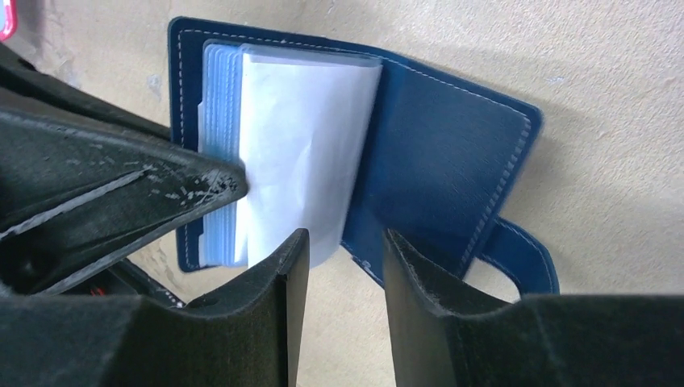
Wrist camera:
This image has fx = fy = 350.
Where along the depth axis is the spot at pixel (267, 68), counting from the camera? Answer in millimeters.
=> approx. 117 mm
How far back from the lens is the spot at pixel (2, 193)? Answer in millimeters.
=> approx. 106 mm
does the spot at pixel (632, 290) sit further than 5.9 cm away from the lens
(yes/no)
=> yes
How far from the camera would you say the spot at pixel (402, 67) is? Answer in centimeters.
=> approx. 14.9 cm
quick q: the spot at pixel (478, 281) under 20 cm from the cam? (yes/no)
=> yes
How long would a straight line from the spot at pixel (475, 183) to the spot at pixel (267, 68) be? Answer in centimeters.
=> approx. 8.6 cm
